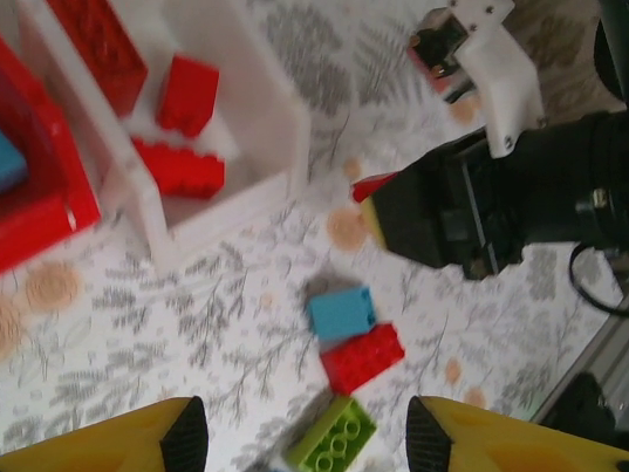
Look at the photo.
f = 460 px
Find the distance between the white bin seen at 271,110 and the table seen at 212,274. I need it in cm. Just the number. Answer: 11.7
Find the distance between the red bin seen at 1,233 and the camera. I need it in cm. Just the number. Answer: 21.7
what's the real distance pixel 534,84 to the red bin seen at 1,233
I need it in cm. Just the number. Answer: 27.2
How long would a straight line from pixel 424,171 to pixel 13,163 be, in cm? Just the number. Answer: 21.4
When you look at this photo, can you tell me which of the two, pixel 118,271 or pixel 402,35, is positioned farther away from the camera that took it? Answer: pixel 402,35
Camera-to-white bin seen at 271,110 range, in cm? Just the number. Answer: 29.8
